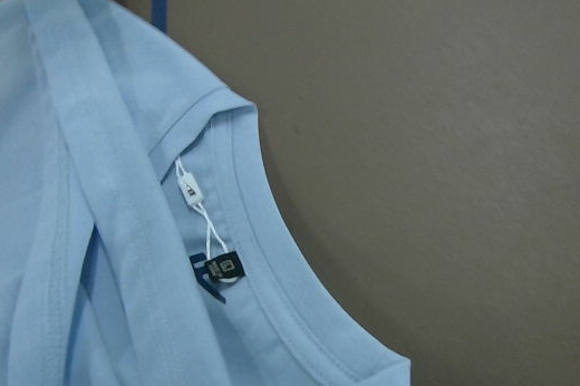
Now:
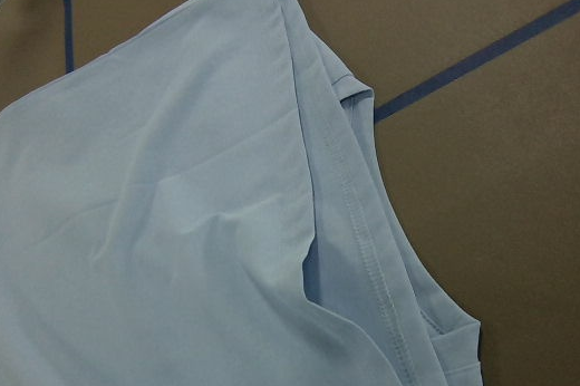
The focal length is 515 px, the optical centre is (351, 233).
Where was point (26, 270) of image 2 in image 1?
out of view
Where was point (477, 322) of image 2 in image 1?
out of view
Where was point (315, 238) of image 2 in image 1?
out of view
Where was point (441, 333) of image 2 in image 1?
out of view
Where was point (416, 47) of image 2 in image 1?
out of view
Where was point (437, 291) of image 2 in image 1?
out of view
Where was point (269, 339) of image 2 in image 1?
out of view
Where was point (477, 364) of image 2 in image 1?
out of view
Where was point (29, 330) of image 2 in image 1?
out of view
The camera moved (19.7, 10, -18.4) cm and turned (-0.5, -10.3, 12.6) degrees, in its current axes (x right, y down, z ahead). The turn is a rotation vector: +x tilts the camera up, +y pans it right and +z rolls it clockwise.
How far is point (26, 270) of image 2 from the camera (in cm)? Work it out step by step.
Same point in image 1: out of view, so can't triangulate
Depth ≈ 40.3 cm
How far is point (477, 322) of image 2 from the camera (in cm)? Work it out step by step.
Same point in image 1: out of view, so can't triangulate
Depth ≈ 24.9 cm
